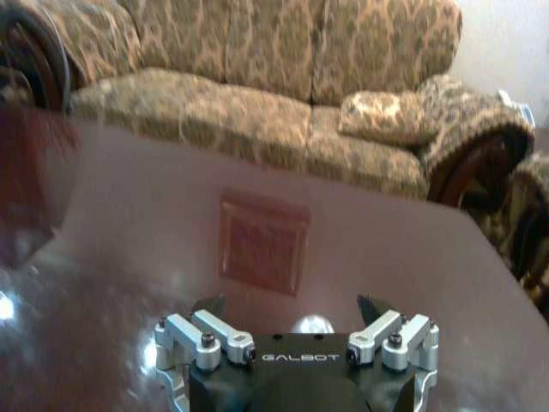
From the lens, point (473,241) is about 728 mm away.
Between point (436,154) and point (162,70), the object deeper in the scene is point (162,70).
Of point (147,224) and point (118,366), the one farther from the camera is point (147,224).
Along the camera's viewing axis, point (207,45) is 1701 mm out.
